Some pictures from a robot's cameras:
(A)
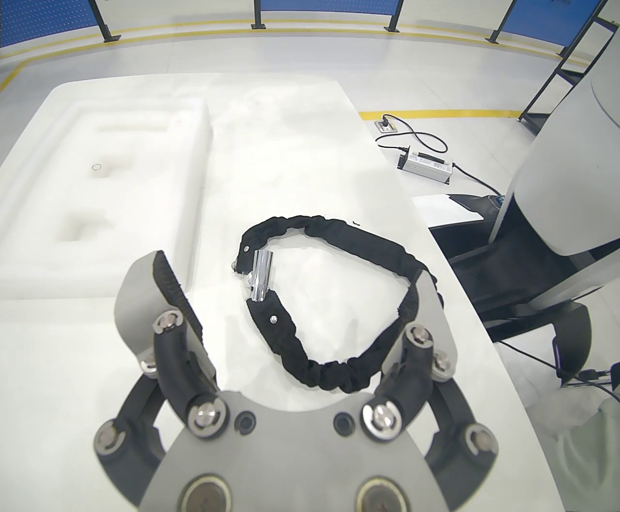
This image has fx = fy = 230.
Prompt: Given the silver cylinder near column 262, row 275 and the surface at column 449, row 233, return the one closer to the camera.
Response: The silver cylinder near column 262, row 275.

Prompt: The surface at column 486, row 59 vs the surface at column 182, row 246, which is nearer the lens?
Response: The surface at column 182, row 246.

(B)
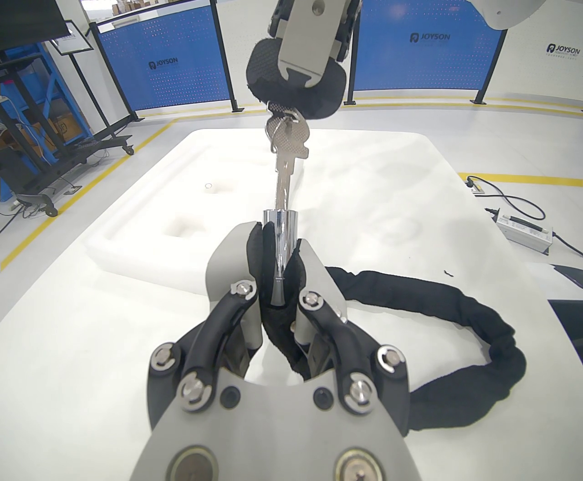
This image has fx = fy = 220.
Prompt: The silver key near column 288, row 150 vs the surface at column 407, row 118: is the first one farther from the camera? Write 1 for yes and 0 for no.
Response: 0

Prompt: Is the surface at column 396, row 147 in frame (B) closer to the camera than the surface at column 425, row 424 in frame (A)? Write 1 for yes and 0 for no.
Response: 0

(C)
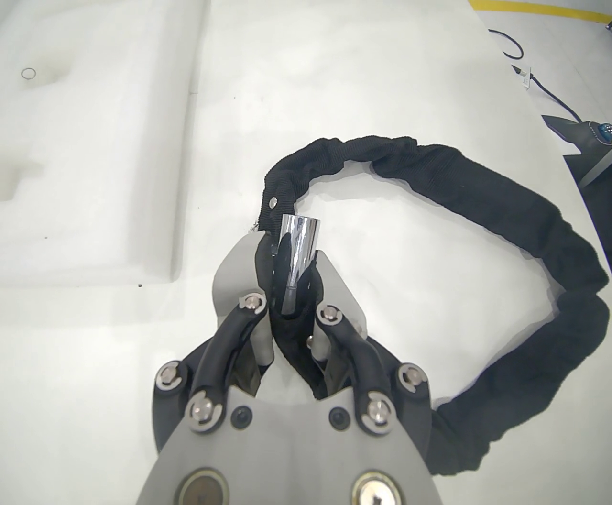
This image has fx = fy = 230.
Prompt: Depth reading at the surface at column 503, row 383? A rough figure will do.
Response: 12 cm.

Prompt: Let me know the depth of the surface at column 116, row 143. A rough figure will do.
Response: 12 cm.

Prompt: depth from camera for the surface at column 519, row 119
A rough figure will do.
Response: 18 cm.

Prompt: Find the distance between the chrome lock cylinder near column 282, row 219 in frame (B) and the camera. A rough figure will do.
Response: 11 cm.

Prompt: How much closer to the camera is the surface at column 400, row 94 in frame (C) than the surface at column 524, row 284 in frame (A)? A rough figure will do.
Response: 36 cm.

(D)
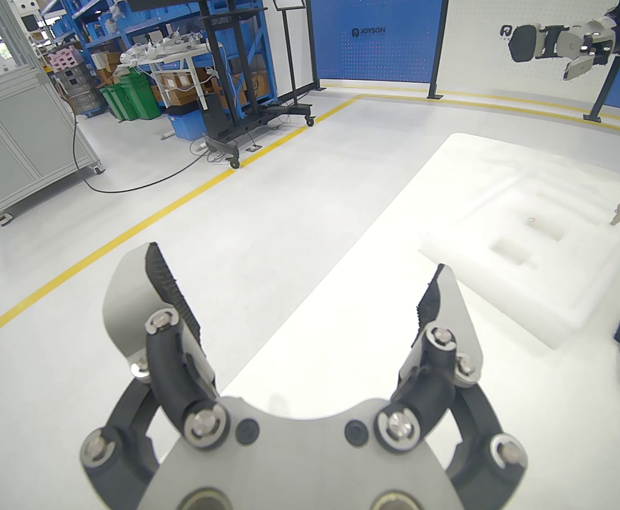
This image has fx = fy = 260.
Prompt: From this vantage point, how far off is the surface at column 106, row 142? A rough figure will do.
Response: 291 cm.

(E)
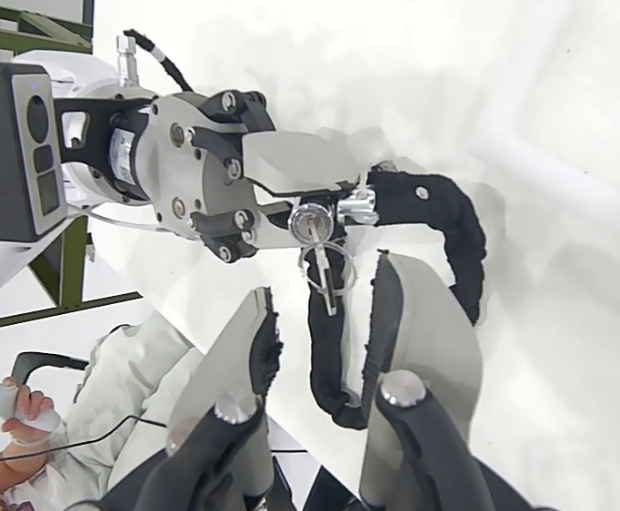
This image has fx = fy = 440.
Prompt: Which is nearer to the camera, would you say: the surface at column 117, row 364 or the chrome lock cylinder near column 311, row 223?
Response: The chrome lock cylinder near column 311, row 223.

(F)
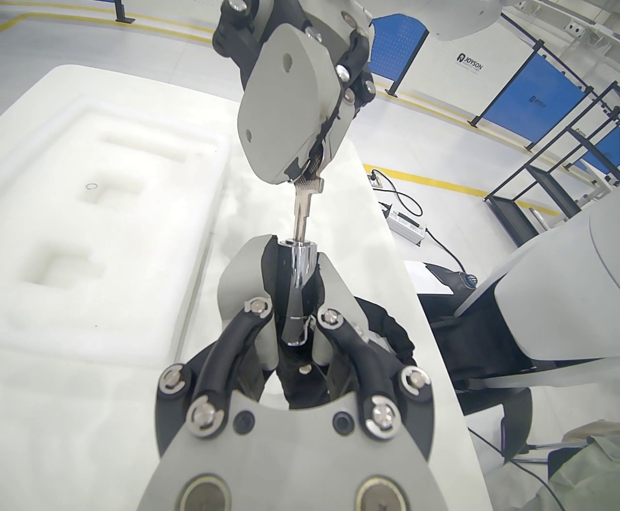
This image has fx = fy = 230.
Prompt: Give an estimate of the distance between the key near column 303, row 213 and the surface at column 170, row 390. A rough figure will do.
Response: 9 cm.

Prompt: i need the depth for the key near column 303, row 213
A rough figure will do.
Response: 11 cm.

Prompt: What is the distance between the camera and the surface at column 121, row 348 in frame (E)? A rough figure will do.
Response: 79 cm.

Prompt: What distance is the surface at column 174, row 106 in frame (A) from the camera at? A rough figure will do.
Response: 33 cm.

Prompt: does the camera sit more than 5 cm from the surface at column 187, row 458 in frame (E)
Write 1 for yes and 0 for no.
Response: 1

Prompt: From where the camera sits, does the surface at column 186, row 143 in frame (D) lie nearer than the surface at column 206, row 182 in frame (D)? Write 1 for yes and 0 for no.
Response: 0

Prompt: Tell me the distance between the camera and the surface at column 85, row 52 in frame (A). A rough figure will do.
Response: 185 cm.

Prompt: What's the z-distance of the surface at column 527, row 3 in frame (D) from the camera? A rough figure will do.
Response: 183 cm.

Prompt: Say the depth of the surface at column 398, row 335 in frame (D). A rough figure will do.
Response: 30 cm.

